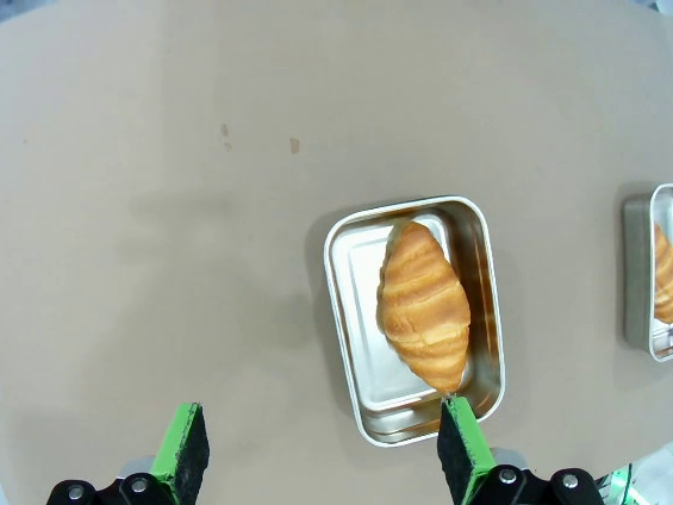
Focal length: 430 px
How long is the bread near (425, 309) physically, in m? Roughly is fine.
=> 0.11m
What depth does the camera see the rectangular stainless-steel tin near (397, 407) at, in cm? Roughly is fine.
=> 38cm
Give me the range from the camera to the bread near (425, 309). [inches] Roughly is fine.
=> 13in
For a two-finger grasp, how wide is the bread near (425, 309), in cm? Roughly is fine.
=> 7cm
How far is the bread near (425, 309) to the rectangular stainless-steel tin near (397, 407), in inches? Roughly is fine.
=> 4in
